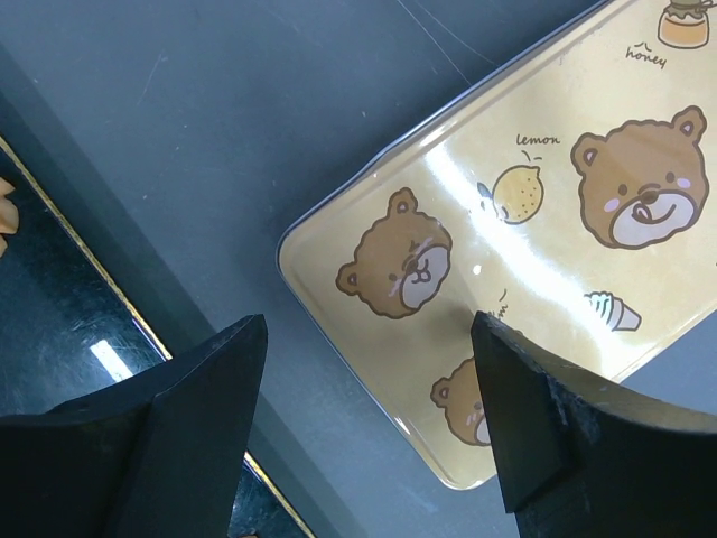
Depth to point (20, 334), please. No need to be exact. Tell me briefly.
169 mm, roughly.
Is point (137, 210) in excess of 90 mm from the lens?
Yes.
Is point (617, 169) less than 240 mm away from where the picture was taken?
Yes.
330 mm — is point (3, 395) closer than that to the camera?
Yes.
How far from the camera would you say point (696, 275) is? No need to be exact. Tell me briefly.
Around 163 mm.
Could you estimate how far point (629, 266) is from the camera? No need to be exact. Tell me briefly.
Its depth is about 158 mm.
